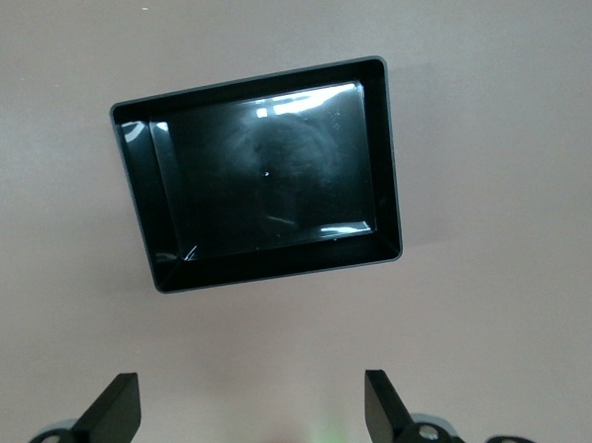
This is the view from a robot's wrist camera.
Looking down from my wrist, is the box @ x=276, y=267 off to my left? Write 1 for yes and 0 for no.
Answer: 0
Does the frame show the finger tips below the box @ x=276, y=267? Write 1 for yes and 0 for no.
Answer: 1.
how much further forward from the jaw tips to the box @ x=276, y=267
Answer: 36 cm.
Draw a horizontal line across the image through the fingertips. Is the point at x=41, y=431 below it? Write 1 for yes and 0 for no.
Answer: 1.
